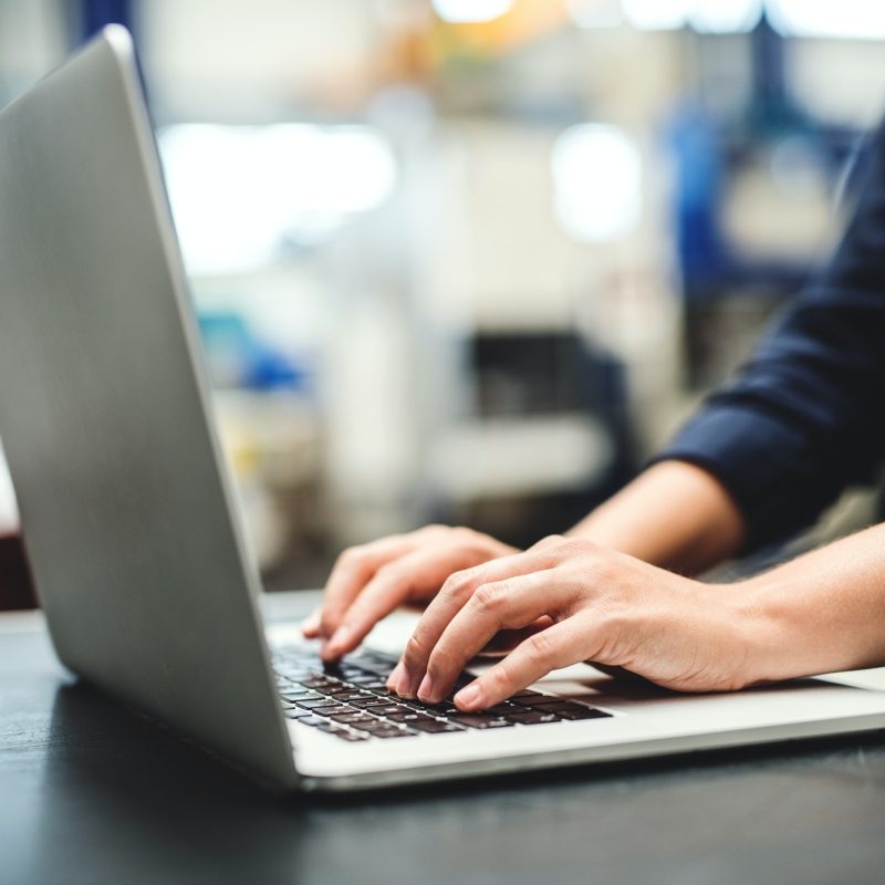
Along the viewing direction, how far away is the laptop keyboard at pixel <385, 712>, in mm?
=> about 719 mm
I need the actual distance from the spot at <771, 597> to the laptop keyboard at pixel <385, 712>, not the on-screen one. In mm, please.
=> about 167 mm
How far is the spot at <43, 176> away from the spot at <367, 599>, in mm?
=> about 264 mm
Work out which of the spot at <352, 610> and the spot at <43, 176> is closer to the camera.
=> the spot at <43, 176>
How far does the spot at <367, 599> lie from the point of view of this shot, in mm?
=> about 865 mm
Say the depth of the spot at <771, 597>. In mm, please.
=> about 773 mm
